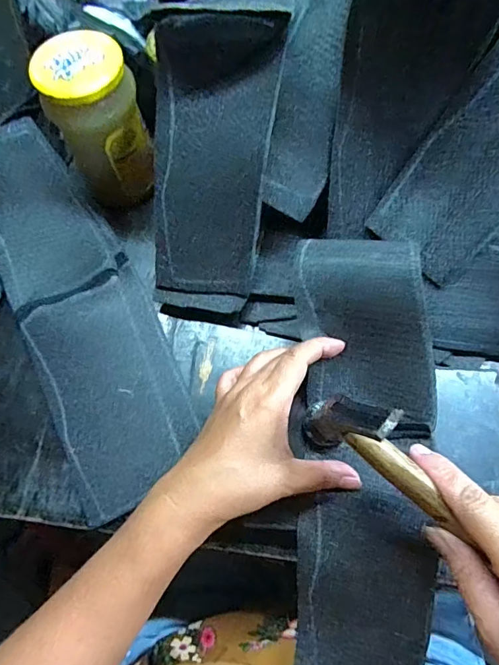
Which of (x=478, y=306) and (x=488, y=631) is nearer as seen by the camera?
(x=488, y=631)

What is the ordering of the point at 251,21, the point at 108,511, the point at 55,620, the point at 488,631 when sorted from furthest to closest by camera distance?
the point at 108,511 → the point at 251,21 → the point at 55,620 → the point at 488,631

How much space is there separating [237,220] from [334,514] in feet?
0.782

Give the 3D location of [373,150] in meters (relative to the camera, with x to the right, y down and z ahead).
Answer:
(0.097, -0.142, 0.359)

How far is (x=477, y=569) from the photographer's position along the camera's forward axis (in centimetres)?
24.9

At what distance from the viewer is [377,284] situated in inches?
12.78

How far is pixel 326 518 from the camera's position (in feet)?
1.037

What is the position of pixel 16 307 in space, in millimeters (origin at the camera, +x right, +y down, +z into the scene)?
(-211, -22, 410)

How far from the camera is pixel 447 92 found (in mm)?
331

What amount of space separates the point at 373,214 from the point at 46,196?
12.37 inches

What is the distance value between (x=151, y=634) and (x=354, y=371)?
0.311 metres

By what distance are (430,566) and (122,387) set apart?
0.875 feet

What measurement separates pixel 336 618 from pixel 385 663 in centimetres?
4.2

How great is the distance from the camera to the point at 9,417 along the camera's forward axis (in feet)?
1.268

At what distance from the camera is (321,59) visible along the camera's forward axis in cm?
34.4

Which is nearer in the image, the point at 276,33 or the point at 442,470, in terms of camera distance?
the point at 442,470

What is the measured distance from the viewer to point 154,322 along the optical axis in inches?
16.07

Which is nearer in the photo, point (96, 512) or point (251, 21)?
point (251, 21)

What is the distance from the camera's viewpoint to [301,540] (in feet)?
1.045

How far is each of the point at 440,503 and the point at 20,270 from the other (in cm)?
40.0

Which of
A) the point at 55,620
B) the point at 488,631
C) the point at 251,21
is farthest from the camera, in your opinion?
the point at 251,21

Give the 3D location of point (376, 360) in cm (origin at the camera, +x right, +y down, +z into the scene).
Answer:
(9.6, 2.1, 33.9)

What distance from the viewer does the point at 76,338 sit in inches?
15.46
